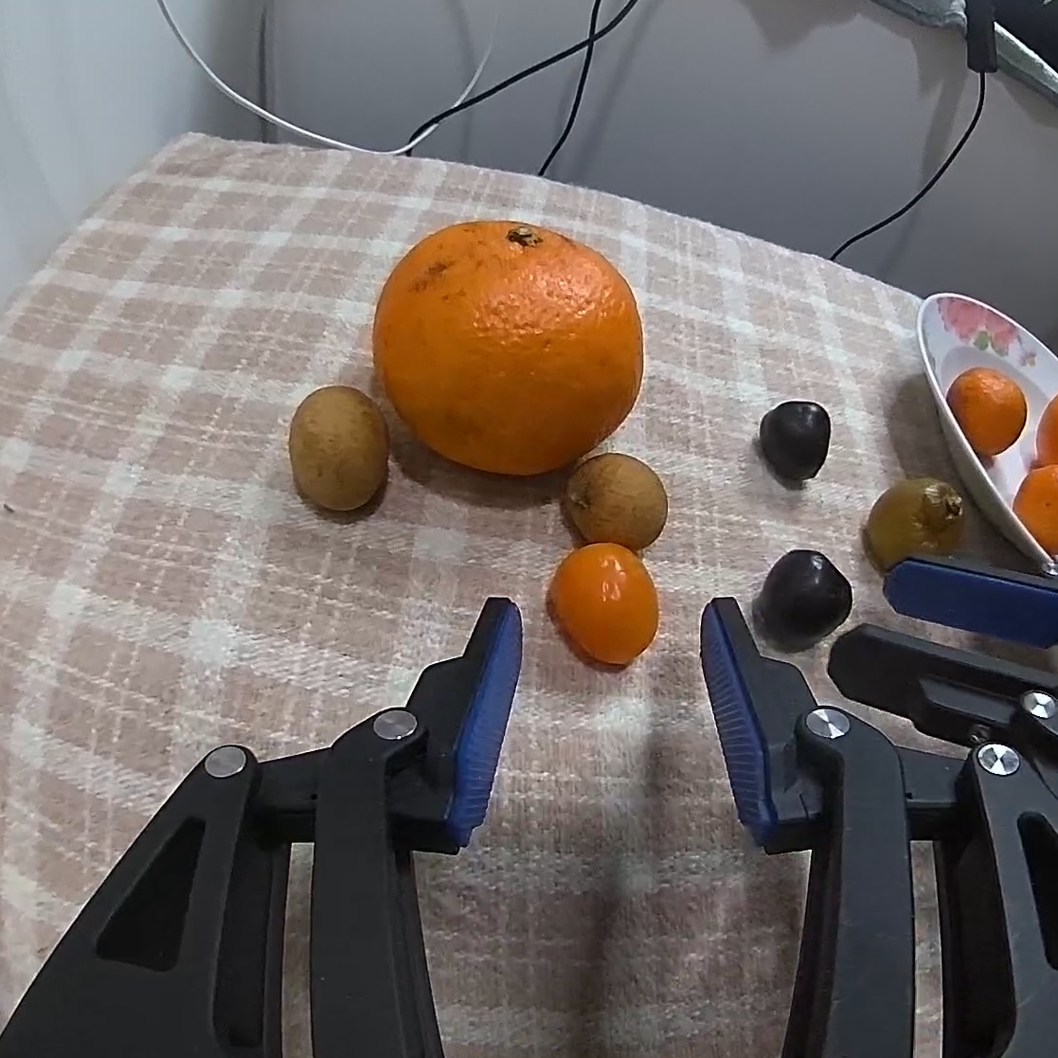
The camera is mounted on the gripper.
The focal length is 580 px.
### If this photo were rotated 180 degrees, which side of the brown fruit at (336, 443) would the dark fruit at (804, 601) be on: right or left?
Left.

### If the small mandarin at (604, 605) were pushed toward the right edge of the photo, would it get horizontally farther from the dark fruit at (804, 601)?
No.

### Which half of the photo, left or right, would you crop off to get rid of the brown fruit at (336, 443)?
Left.

